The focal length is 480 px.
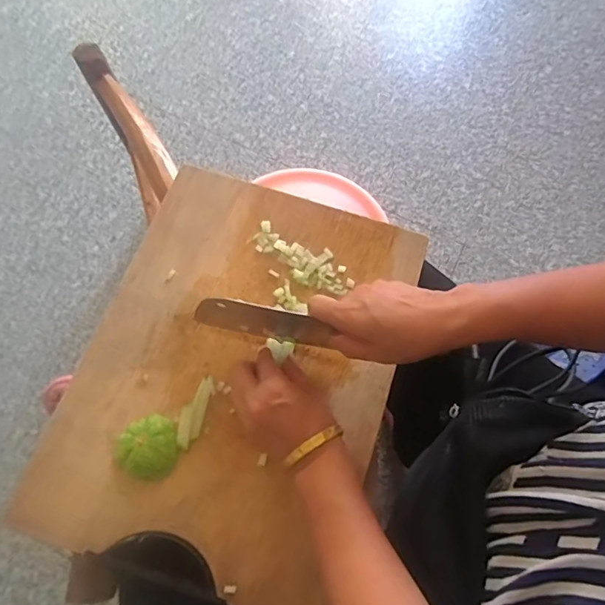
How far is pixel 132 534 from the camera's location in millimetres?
440

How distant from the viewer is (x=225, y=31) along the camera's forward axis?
115.2 centimetres

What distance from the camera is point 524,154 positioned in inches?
41.00

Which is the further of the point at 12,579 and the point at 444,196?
the point at 444,196

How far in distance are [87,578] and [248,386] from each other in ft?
0.76

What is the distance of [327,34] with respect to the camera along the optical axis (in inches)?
45.32

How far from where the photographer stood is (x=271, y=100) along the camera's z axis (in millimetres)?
1088

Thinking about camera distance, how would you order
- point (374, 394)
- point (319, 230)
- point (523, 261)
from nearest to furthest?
point (374, 394), point (319, 230), point (523, 261)

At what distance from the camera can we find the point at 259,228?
53.6 cm

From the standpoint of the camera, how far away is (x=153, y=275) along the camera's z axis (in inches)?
20.52

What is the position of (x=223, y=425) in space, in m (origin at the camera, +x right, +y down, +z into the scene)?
(-0.074, 0.116, 0.473)

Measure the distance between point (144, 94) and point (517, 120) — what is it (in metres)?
0.85

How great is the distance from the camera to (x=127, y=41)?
3.760 feet

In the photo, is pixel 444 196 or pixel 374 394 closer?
pixel 374 394

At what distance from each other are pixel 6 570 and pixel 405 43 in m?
1.32

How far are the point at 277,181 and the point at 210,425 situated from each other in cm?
53.4

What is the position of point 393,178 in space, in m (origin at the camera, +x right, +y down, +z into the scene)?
(0.198, -0.269, 1.026)

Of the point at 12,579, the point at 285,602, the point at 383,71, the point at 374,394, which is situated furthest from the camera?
the point at 383,71

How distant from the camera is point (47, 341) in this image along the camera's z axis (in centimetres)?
91.3

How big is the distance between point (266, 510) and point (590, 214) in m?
0.93

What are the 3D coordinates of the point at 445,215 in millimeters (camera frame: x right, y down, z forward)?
(307, -187, 1013)

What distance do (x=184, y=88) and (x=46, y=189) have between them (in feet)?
1.20

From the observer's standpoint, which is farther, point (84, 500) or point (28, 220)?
point (28, 220)
